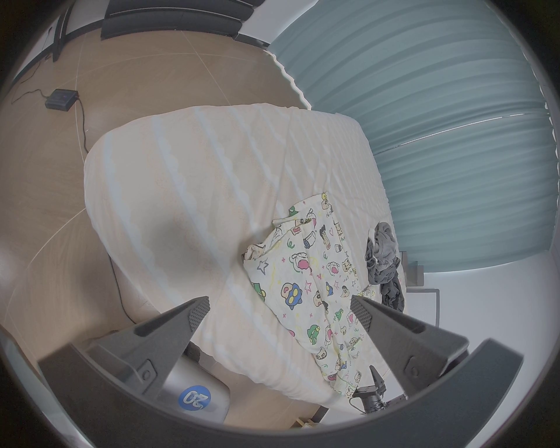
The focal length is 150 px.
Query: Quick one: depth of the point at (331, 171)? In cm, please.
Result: 46.2 cm.
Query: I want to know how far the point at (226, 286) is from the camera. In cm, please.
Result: 19.0 cm.
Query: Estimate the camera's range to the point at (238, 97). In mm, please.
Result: 779 mm.
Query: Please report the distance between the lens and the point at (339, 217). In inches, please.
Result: 17.5 in.
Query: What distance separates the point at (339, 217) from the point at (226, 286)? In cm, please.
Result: 37.6 cm.
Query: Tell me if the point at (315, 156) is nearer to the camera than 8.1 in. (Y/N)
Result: N.
